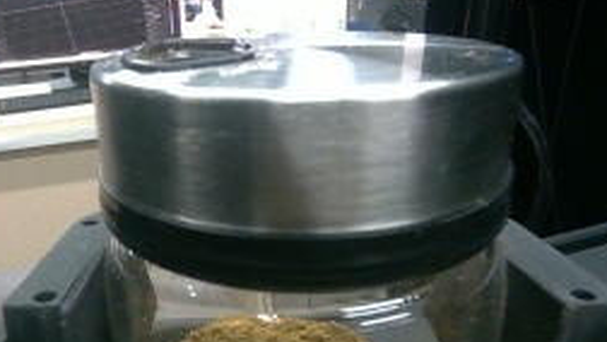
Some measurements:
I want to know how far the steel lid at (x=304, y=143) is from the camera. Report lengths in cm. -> 5.4 cm
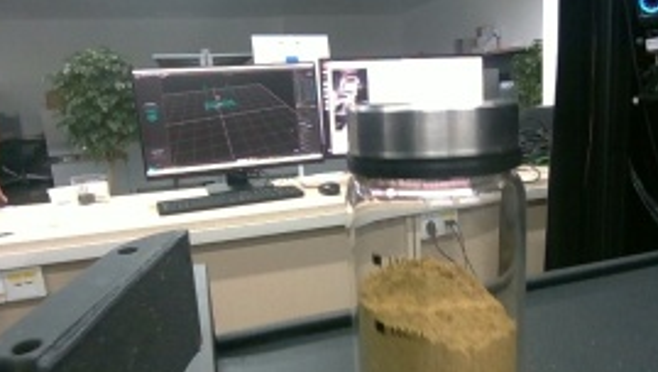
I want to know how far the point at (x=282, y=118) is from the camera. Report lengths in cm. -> 194.0 cm
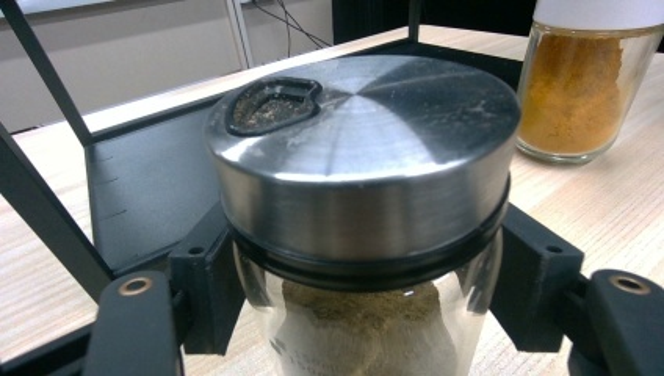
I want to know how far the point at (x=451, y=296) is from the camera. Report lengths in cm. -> 6.4 cm
